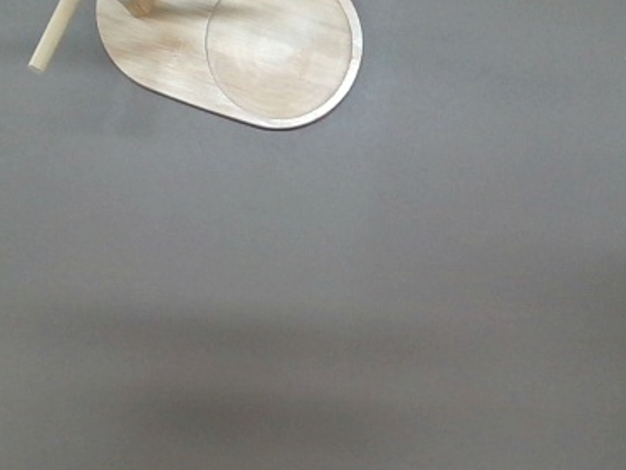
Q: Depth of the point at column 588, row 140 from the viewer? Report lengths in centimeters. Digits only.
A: 56.2
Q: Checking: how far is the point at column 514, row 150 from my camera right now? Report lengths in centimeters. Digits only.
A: 55.9
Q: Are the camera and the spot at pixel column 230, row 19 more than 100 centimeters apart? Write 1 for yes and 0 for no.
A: 0
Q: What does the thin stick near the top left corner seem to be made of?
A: Light-coloured wood
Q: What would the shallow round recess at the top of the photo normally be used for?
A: Holding something round in place
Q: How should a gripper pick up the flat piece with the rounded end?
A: Grip it by its edge
